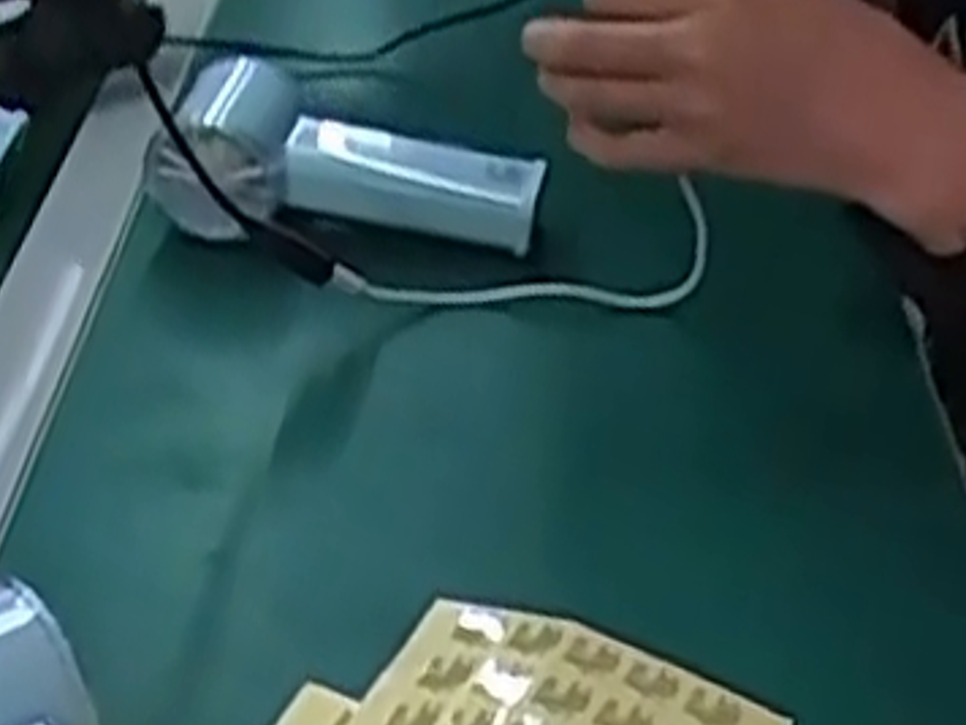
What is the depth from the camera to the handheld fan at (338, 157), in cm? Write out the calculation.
Edge pixels: (173, 110), (532, 242)
True span parallel to the image plane ≈ 15.1 cm
Span in the image = √((532 - 173)² + (242 - 110)²) = 382 px
Focal length ≈ 1790 px
Depth = focal length × true span / span in the image = 1790 × 15.1 / 382 = 70.8 cm
